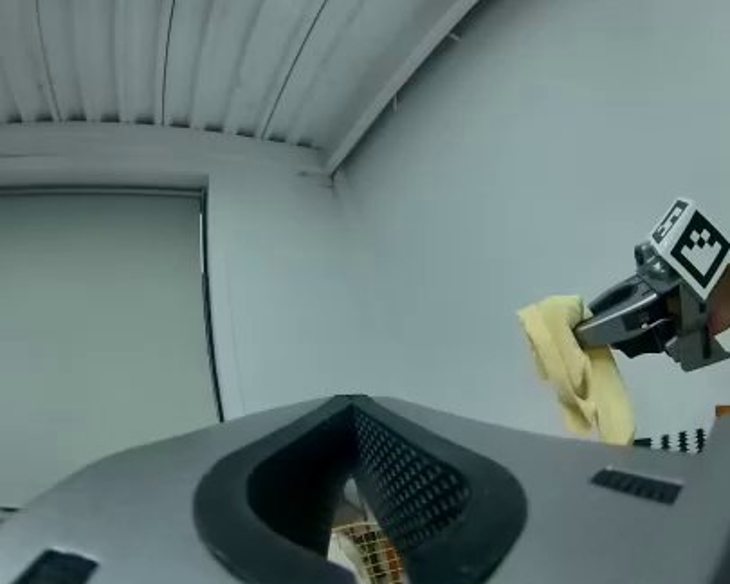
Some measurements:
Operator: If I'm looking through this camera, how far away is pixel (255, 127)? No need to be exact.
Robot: About 171 cm.
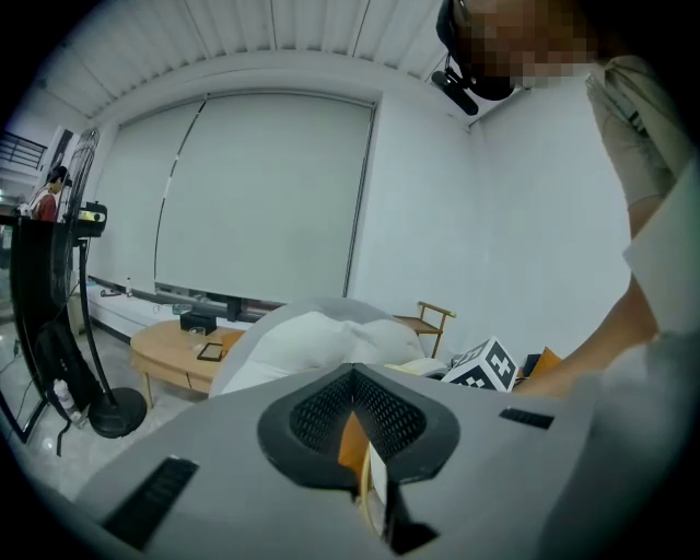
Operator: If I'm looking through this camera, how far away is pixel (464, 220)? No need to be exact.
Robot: About 122 cm.
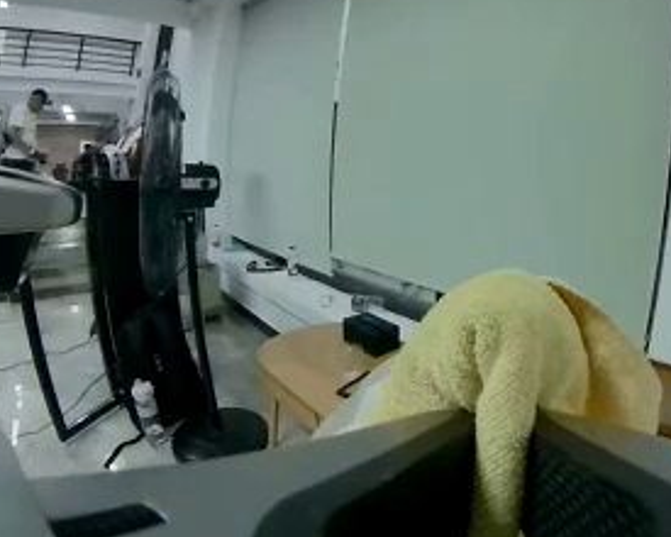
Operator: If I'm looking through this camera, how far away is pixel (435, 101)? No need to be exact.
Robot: About 145 cm.
